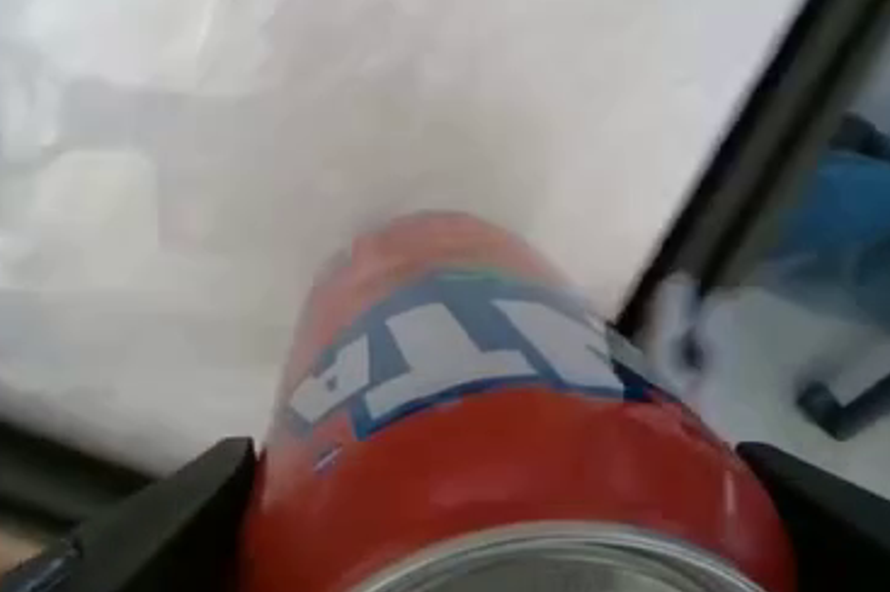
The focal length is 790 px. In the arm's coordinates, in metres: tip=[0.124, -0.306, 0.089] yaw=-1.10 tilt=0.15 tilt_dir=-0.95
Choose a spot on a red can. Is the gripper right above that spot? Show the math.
Red can: pixel (512, 508)
Where the gripper would land: (470, 479)
Error right in the picture ≈ -0.006 m (as if seen from straight overhead; perspective puts the point's pixel right of the landing spot)
Error up in the picture ≈ 0.017 m (as if seen from straight overhead; perspective puts the point's pixel below the landing spot)
Picture right, in the arm's axes = (cos(yaw), sin(yaw)) = (cos(-1.10), sin(-1.10)) = (0.454, -0.891)
Picture up, in the arm's axes = (-sin(yaw), cos(yaw)) = (0.891, 0.454)
Move = error right × picture right + error up × picture up = -0.006 × (0.454, -0.891) + 0.017 × (0.891, 0.454) = (0.012, 0.013) m
New position = tip + move = (0.124, -0.306) + (0.012, 0.013) = (0.136, -0.293) m
Distance to move = √(0.012² + 0.013²) = 0.018 m
Lined up (within 0.02 m)? 0.018 < 0.02, so yes
